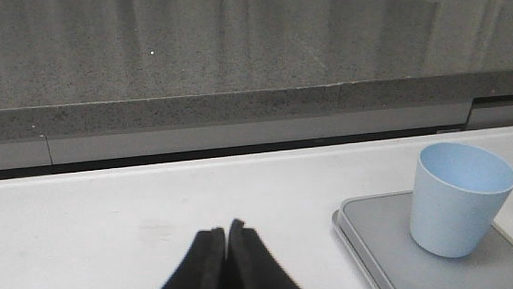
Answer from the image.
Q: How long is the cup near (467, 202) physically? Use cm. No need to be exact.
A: approximately 10 cm
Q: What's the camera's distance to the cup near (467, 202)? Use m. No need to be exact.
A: approximately 0.36 m
